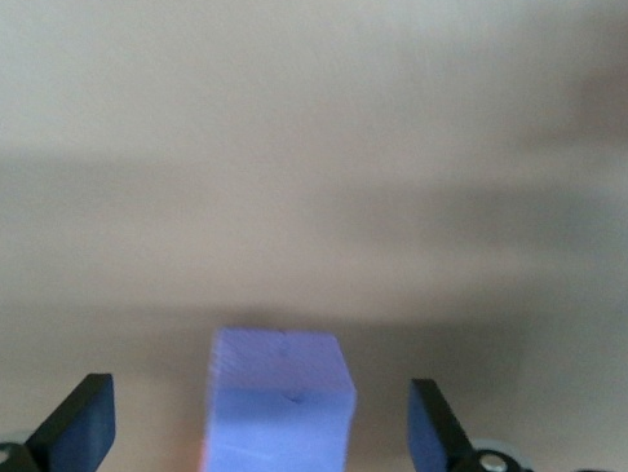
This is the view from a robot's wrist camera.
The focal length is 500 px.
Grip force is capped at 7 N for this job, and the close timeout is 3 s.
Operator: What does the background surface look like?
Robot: It's a plain, smooth beige-grey surface with soft shadows across it.
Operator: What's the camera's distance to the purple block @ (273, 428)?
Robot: ~19.4 cm
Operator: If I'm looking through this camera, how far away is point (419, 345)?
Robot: ~26.1 cm
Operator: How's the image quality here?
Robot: Dim, soft and a bit grainy.
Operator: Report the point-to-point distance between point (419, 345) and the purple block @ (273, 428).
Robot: ~9.8 cm
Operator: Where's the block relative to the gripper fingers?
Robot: The block is between the two dark gripper fingers.
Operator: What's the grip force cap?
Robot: The grip force cap is 7 N.
